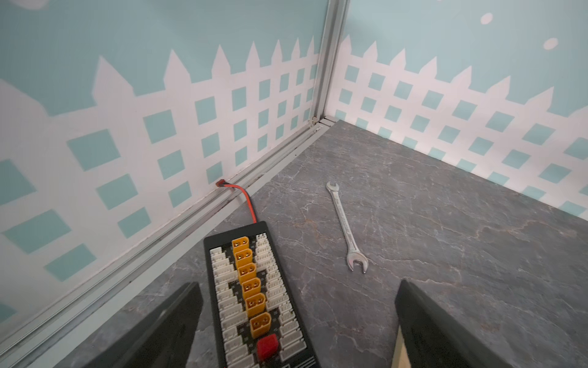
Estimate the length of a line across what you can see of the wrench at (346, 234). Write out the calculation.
Physical size ≈ 11.6 cm
Endpoints: (326, 184), (358, 263)
Size in the image = √((358 − 326)² + (263 − 184)²) = 85 px
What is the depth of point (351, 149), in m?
0.402
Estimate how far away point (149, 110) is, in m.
0.204
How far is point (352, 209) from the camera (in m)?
0.288
